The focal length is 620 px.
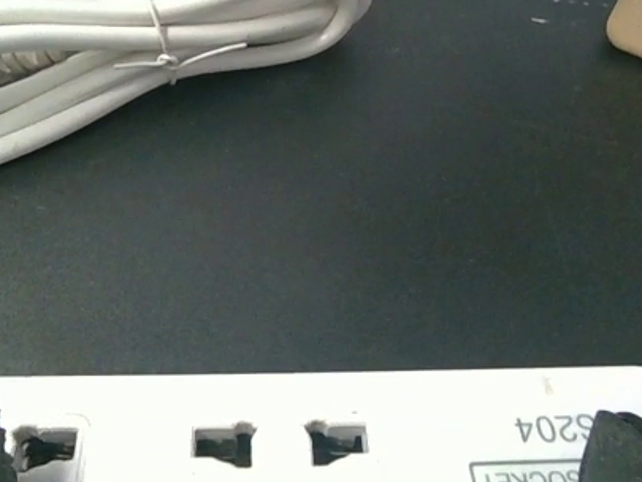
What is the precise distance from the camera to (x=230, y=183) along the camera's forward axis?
0.18 metres

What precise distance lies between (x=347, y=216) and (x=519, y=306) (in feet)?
0.17

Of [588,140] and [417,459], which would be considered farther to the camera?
[588,140]

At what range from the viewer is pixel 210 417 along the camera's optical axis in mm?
107

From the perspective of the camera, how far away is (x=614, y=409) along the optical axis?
113 millimetres

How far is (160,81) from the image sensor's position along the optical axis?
20.1 cm

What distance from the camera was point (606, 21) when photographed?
0.26m

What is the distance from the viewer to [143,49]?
18.7cm

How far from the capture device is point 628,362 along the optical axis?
0.518 feet

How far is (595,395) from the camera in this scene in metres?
0.12

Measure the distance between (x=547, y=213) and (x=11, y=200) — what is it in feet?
0.51

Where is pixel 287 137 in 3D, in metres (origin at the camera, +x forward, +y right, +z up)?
(0.198, -0.011, 0.033)

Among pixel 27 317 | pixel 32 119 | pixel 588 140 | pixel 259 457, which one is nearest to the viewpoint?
pixel 259 457

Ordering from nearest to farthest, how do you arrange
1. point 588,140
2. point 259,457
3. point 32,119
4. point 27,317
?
point 259,457 → point 27,317 → point 32,119 → point 588,140

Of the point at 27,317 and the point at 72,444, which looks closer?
the point at 72,444

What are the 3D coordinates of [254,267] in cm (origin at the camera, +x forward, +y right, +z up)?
(16.4, -1.8, -0.7)

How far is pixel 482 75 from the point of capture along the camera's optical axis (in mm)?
228

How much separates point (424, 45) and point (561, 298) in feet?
0.38

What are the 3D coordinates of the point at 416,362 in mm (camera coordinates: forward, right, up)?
(151, 23, -29)

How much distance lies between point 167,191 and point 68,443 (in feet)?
0.29

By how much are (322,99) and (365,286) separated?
0.08m

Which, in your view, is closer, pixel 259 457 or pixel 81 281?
pixel 259 457
